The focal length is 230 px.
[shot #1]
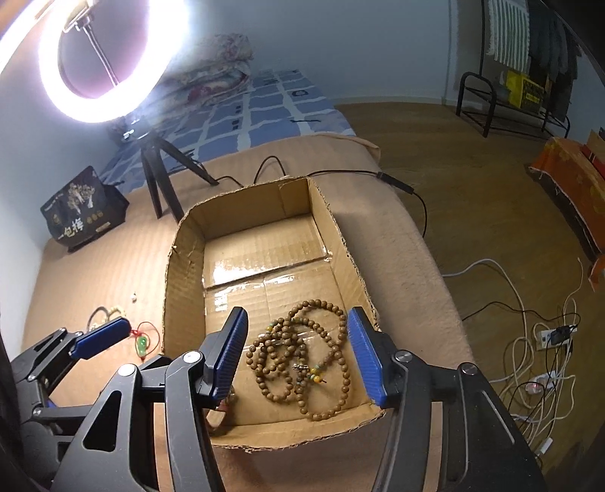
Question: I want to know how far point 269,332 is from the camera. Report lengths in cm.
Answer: roughly 20.5cm

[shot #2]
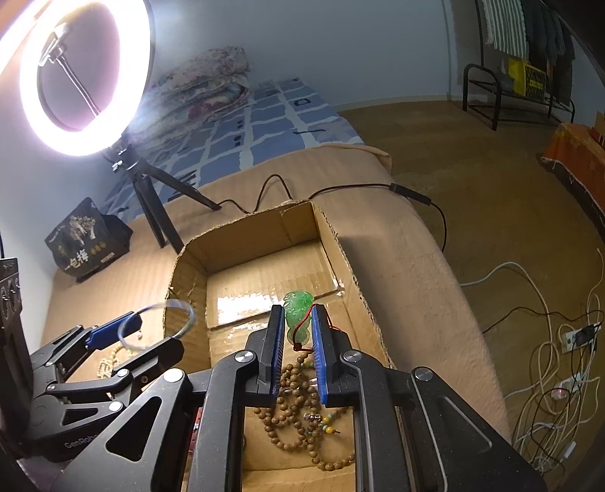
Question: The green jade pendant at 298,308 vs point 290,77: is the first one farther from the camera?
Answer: nope

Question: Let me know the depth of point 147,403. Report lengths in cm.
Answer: roughly 4.9cm

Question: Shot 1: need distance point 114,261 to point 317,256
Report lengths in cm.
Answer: roughly 36.9cm

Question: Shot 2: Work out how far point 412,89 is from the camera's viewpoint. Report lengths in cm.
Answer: roughly 119.6cm

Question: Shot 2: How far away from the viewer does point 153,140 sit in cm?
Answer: roughly 82.1cm

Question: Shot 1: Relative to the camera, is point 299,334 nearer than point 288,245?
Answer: yep

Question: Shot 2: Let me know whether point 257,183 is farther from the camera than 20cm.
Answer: yep

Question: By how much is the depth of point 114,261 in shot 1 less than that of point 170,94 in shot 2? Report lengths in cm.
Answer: 35.7cm

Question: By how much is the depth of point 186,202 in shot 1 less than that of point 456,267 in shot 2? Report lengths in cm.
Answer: 14.4cm

